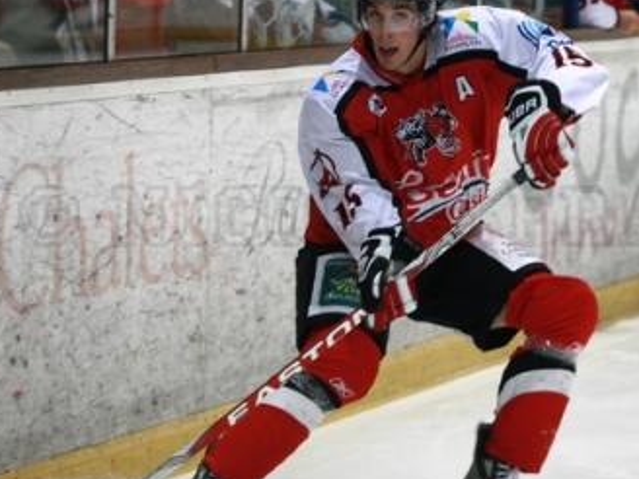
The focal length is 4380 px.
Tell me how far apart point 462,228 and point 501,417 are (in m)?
0.36

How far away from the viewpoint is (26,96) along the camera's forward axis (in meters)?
8.28

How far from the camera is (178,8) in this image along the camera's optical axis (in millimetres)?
9630

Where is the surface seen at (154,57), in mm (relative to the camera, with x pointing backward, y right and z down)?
(-9325, -351, -388)

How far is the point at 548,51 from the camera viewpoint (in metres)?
8.06

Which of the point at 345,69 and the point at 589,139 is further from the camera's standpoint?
the point at 589,139

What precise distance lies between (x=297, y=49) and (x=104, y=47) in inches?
55.9

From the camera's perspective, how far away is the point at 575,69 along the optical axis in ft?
26.1

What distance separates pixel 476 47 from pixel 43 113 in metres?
0.89

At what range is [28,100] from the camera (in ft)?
27.2

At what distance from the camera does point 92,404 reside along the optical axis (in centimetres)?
876

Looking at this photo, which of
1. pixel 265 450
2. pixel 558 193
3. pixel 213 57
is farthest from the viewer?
pixel 558 193

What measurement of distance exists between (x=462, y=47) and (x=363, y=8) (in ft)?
0.83

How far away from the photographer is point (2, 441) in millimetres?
8263

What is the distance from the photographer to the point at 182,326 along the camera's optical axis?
9307 mm

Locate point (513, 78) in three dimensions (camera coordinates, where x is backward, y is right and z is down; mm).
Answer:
(-8099, 359, -298)

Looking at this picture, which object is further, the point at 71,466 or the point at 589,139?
the point at 589,139

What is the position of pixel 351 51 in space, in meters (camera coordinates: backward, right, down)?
(-8.06, 0.06, -0.35)

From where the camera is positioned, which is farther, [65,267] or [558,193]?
[558,193]

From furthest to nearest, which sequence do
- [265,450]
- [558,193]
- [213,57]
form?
[558,193] > [213,57] > [265,450]

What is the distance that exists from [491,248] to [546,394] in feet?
1.21

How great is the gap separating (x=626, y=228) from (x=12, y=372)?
5409 millimetres

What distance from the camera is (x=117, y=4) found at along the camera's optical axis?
9.21 meters
